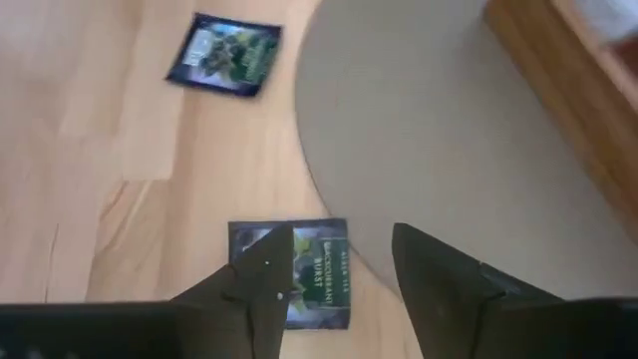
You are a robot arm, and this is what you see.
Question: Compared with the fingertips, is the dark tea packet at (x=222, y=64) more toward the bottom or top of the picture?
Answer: The dark tea packet at (x=222, y=64) is nearer the top of the picture than the fingertips.

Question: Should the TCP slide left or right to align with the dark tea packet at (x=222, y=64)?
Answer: That's left.

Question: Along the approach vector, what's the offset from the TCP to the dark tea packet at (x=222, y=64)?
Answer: 6.5 inches along the approach axis.

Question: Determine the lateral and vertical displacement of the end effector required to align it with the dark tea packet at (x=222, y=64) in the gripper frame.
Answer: It's 3.3 inches left and 2.1 inches up in the gripper's frame.

